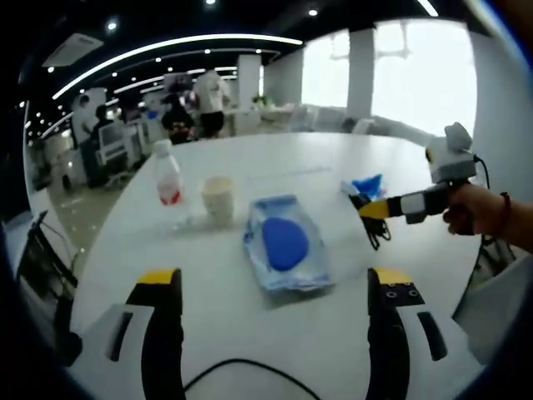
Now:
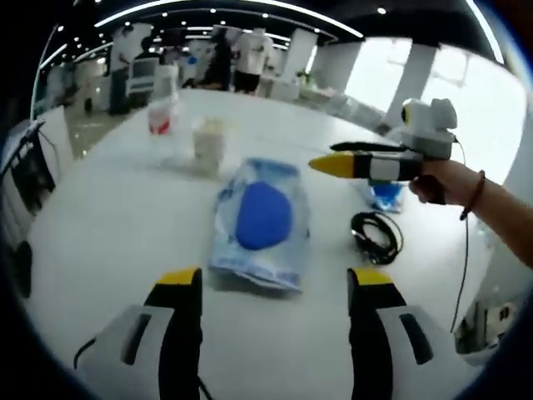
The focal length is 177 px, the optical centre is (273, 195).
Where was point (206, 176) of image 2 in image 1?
[224, 227]
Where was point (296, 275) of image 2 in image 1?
[325, 274]
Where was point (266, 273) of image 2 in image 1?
[305, 281]
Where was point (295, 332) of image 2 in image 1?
[342, 314]
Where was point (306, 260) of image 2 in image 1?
[328, 263]
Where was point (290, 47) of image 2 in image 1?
[238, 75]
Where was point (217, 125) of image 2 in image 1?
[223, 183]
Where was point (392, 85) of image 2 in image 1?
[343, 79]
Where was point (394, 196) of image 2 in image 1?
[377, 186]
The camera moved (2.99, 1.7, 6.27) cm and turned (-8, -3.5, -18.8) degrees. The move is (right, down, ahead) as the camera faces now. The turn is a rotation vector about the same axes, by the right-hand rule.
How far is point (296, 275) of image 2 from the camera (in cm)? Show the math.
In image 1: (325, 274)
Lens distortion: too large to triangulate
Depth by eye ≈ 18.0 cm
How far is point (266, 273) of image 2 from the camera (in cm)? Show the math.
In image 1: (305, 281)
Lens distortion: too large to triangulate
Depth by eye ≈ 16.7 cm
